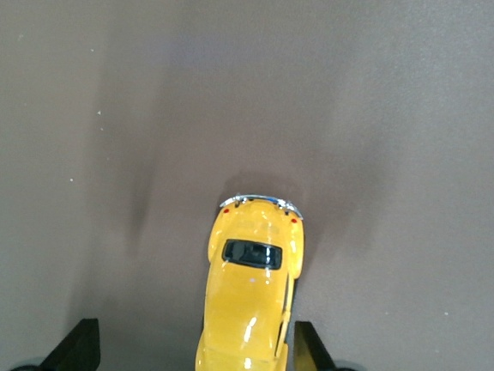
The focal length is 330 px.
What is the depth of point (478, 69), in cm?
14.2
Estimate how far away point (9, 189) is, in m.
0.20
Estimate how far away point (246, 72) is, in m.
0.16
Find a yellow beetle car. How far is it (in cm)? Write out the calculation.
Pixel: (256, 236)
Opposite edges: (206, 290), (291, 304)
Span in the image = √((291 − 206)² + (304 − 290)²) = 86 px
Real span ≈ 4.0 cm
Depth = focal length × real span / span in the image = 330 × 4.0 / 86 = 15.3 cm
